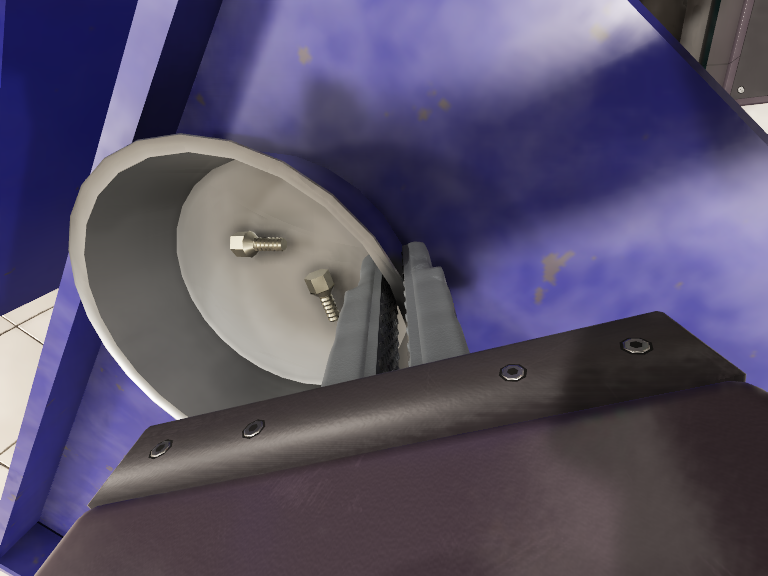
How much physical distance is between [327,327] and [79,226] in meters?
0.14

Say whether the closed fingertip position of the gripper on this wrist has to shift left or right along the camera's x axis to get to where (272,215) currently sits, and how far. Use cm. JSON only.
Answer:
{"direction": "left", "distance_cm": 7.0}

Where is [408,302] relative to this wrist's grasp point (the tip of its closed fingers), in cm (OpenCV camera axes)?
(0.1, 1.4, -6.0)

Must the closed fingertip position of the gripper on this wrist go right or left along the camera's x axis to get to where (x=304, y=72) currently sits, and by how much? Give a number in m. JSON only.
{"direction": "left", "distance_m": 0.044}

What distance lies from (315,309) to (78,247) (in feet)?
0.41

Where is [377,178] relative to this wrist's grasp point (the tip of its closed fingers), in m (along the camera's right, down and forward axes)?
(-0.011, -0.046, 0.004)

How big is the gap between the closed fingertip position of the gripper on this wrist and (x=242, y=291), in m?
0.12

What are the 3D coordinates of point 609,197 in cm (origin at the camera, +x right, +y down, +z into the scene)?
(10.1, -4.1, 16.8)

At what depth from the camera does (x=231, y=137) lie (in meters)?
0.20

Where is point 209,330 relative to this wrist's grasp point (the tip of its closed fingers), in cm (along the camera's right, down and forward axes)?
(-13.1, 3.9, 7.9)

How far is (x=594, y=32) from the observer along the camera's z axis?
0.14 meters

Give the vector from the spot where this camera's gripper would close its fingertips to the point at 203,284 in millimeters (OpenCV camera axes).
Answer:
(-128, 7, 65)

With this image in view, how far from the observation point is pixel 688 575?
0.115ft

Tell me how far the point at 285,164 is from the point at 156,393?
0.587 feet

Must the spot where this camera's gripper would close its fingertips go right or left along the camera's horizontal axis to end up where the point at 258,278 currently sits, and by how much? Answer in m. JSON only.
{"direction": "left", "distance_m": 0.086}

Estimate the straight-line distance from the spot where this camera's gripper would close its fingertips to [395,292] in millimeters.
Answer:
37

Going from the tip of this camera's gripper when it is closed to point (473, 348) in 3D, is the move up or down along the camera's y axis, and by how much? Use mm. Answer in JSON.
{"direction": "down", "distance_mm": 45}

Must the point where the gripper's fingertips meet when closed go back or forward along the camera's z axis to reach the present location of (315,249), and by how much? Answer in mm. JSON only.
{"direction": "forward", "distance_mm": 29}

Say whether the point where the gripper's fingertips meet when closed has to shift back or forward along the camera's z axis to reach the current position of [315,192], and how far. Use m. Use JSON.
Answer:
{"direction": "back", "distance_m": 0.047}

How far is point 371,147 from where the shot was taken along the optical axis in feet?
0.60
